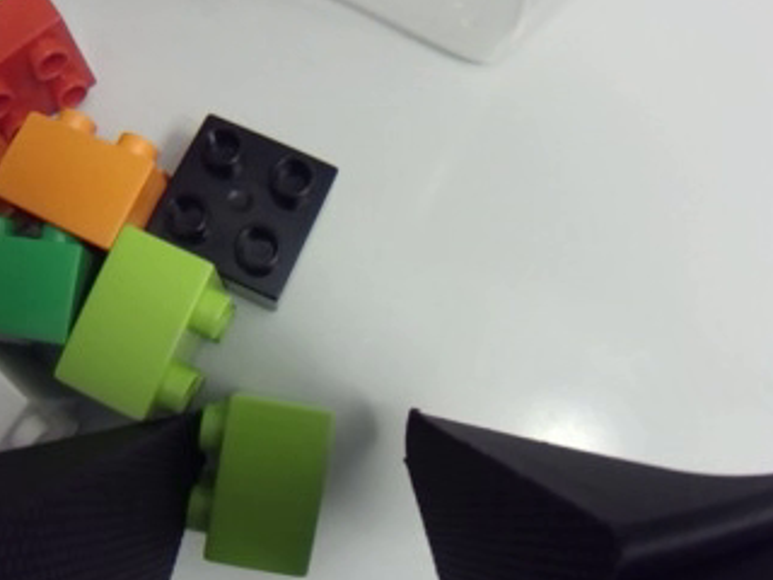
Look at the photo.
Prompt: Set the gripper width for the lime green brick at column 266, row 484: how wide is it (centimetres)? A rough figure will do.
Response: approx. 2 centimetres

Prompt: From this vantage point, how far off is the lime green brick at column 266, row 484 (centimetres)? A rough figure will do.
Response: approx. 9 centimetres

